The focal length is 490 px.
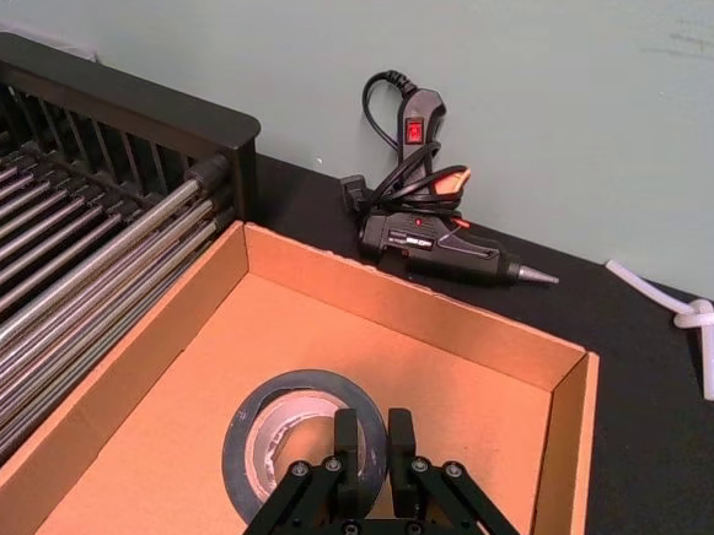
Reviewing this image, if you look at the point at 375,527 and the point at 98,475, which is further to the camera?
the point at 98,475

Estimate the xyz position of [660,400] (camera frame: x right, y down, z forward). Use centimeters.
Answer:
(16.5, 7.3, 26.0)

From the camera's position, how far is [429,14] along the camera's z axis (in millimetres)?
271

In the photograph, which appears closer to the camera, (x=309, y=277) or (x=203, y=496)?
(x=203, y=496)

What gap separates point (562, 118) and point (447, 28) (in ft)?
0.27

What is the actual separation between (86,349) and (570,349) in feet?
0.73

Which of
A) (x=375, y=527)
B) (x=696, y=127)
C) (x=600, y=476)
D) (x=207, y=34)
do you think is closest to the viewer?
(x=375, y=527)

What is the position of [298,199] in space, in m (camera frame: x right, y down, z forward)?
(-0.044, -0.050, 0.360)

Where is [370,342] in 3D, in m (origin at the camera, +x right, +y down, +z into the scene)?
(0.008, 0.043, 0.273)

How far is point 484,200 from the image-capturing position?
1.101 feet

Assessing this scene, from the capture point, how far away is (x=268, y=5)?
31.0cm

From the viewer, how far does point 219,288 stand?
0.27 metres

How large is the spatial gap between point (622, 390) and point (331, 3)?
0.918ft

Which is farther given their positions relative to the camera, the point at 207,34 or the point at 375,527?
the point at 207,34

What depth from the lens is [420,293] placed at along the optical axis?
0.830 ft

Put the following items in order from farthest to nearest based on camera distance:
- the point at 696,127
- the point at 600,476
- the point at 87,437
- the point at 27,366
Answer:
1. the point at 696,127
2. the point at 600,476
3. the point at 87,437
4. the point at 27,366

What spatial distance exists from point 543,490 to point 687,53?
0.22m

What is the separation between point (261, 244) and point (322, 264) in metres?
0.04

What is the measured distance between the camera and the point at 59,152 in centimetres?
33.9

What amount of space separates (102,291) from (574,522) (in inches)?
8.18

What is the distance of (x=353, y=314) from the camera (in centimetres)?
28.5

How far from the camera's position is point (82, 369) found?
0.683 ft

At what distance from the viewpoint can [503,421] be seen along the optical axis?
24.4cm
